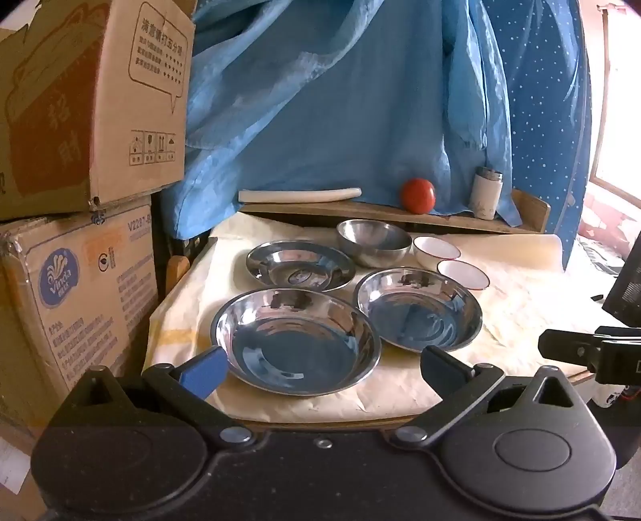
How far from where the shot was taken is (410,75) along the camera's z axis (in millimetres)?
452

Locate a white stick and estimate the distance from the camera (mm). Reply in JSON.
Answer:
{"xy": [298, 194], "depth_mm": 520}

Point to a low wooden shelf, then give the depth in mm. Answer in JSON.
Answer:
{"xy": [360, 211], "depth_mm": 534}

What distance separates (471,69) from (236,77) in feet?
1.236

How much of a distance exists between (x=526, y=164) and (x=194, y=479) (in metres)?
0.834

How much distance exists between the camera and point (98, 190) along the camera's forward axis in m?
0.147

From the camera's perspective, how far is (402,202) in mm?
554

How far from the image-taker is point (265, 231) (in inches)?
20.92

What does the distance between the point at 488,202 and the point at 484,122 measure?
20.6cm

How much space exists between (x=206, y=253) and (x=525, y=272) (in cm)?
60.6

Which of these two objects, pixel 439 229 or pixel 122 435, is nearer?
pixel 122 435

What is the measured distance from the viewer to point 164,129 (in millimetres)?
227

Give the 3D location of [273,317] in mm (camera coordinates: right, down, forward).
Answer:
(-54, 47, 317)

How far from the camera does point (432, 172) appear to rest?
55.5 centimetres

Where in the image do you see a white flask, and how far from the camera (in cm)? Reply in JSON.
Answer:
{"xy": [486, 192], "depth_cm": 55.5}

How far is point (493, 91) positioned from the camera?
1.522ft

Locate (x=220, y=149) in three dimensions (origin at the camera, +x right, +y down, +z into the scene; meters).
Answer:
(-0.135, -0.162, 0.349)

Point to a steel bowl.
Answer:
(374, 240)

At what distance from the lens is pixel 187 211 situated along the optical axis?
1.187 ft

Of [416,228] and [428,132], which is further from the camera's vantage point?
[416,228]

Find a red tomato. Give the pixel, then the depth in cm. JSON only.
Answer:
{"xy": [418, 195], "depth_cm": 52.8}

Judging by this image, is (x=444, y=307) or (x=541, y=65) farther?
(x=541, y=65)
